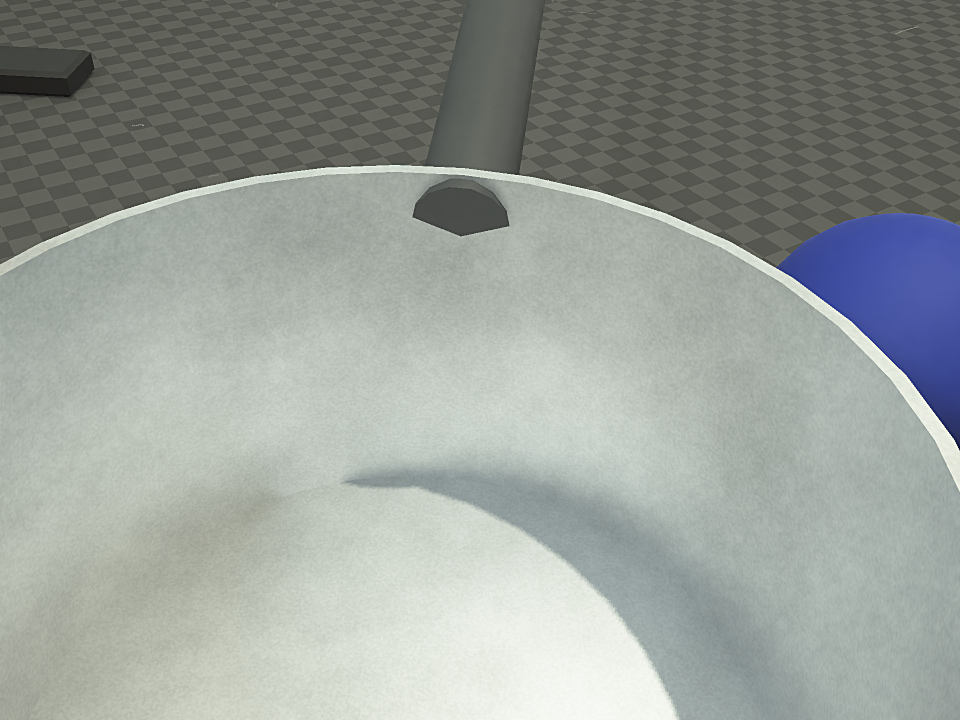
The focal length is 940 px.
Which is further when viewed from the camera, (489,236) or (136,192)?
(136,192)

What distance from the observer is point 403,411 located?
240 millimetres

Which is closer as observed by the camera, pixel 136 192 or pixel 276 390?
pixel 276 390

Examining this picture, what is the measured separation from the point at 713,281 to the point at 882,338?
58mm

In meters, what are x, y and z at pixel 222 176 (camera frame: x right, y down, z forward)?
(-0.106, -0.075, 0.384)

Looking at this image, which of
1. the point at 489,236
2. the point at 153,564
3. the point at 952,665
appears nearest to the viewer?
the point at 952,665

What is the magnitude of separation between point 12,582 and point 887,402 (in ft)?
0.549

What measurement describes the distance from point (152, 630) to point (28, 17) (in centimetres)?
42.0

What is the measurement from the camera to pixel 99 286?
18.3 centimetres

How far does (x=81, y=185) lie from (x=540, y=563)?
25.5 centimetres

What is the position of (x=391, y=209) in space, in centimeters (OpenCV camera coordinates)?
(-1.9, -3.3, 20.4)

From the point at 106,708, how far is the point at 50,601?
2.6 centimetres

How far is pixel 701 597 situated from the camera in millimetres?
223

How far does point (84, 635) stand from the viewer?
0.701 feet

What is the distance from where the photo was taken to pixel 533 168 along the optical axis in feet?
1.305

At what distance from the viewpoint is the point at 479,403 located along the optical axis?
236mm

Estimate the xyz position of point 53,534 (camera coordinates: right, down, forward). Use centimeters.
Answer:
(-8.9, 3.6, 19.6)

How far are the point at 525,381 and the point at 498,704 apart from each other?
0.074 metres

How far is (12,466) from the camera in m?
0.180

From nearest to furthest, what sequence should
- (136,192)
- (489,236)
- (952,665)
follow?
1. (952,665)
2. (489,236)
3. (136,192)

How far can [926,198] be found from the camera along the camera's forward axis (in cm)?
38.9

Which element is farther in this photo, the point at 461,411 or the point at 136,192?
the point at 136,192

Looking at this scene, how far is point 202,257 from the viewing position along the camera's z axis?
0.644ft
